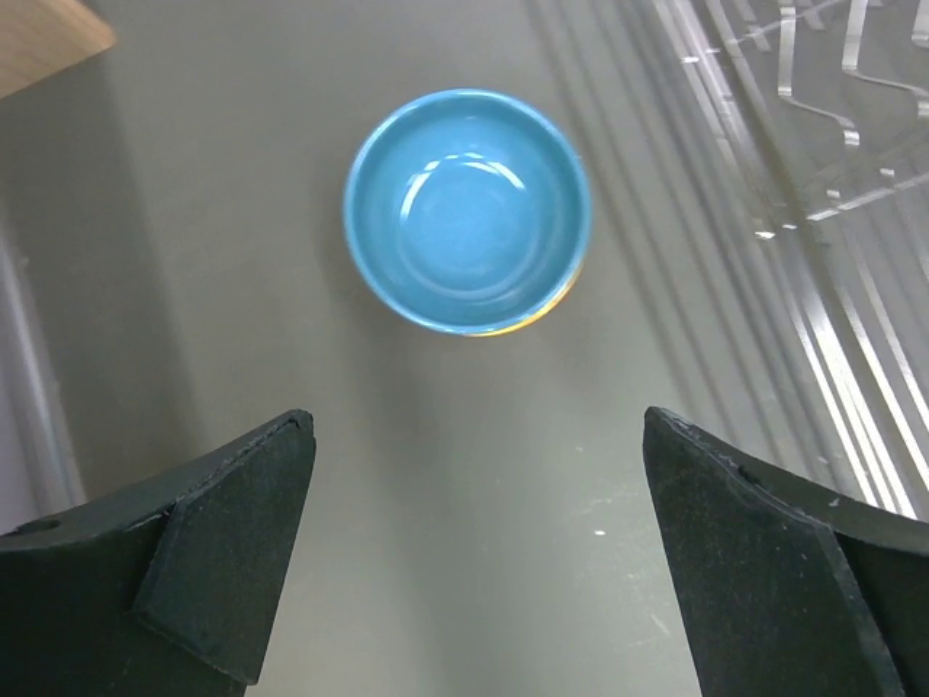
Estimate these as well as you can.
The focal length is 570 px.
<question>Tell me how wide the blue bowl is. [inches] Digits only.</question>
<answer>4.7</answer>
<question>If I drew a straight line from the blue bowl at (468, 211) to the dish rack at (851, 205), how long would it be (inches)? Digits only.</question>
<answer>8.6</answer>
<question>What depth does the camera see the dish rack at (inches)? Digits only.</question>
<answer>12.5</answer>
